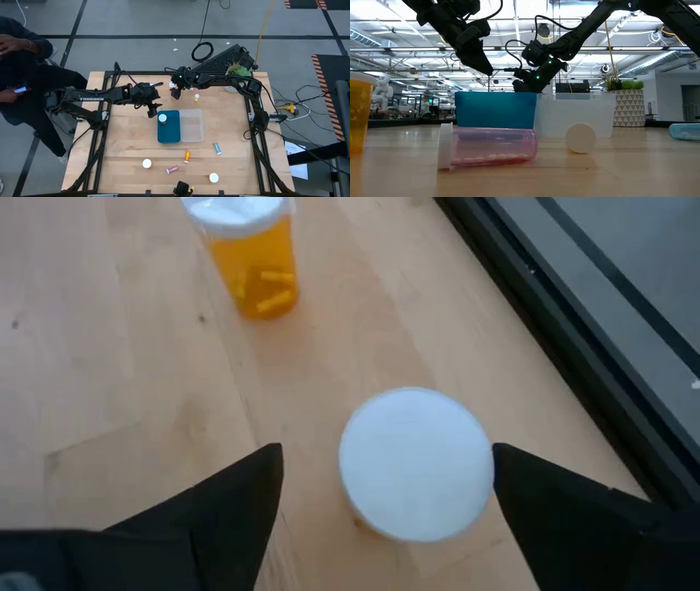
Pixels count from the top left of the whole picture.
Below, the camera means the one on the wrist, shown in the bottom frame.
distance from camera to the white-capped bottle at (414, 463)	100 mm
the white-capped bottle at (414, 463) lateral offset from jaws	7 mm right
